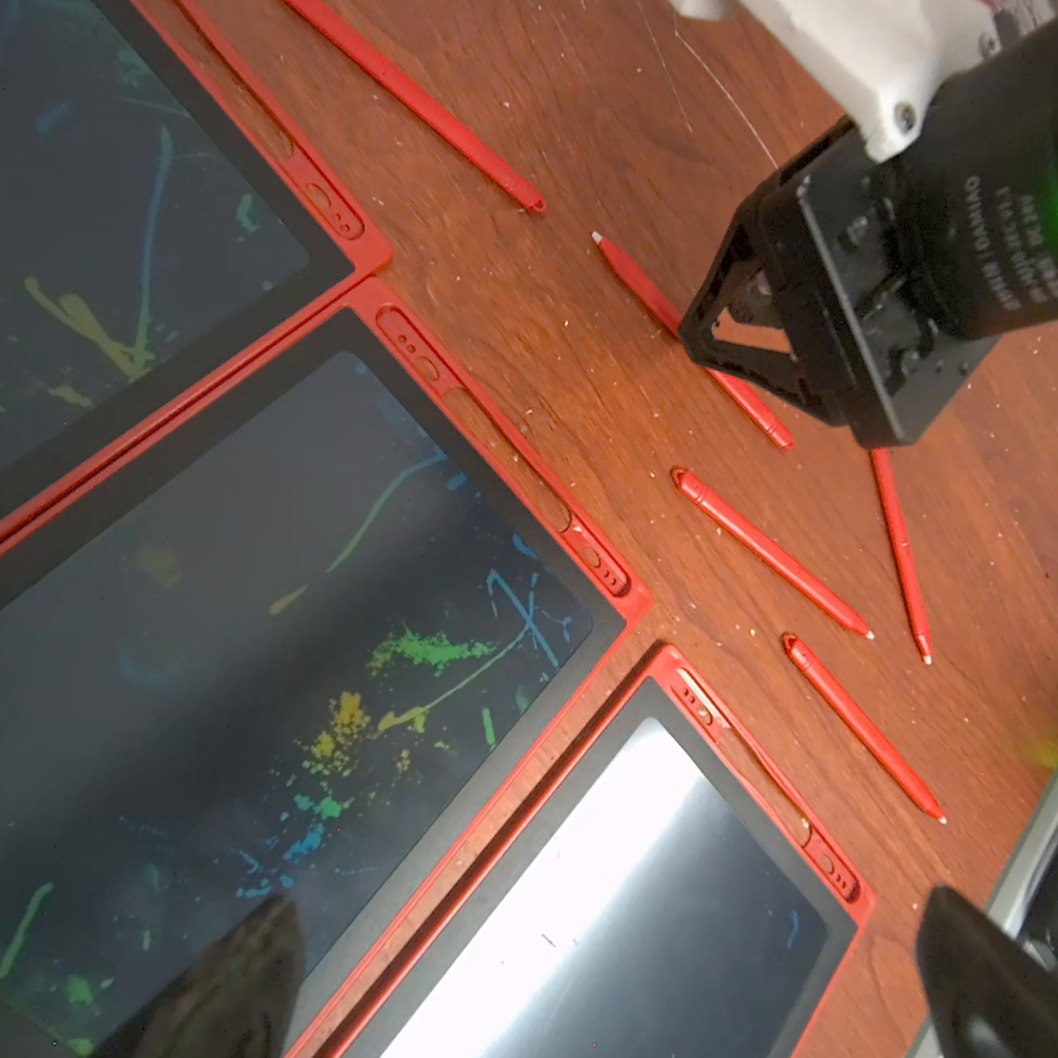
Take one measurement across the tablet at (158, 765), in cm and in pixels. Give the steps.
Physical size ≈ 14.3 cm
Endpoints: (2, 547), (327, 1000)
Size in pixels = √((327 − 2)² + (1000 − 547)²) = 558 px
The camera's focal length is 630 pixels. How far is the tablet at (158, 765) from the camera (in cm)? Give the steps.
Distance from the camera = focal length × physical size / size in pixels = 630 × 14.3 / 558 = 16.1 cm
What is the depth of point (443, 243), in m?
0.218
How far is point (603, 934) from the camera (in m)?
0.213
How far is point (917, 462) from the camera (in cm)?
30.6
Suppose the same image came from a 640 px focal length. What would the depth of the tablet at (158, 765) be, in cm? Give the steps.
Distance from the camera = focal length × physical size / size in pixels = 640 × 14.3 / 558 = 16.4 cm
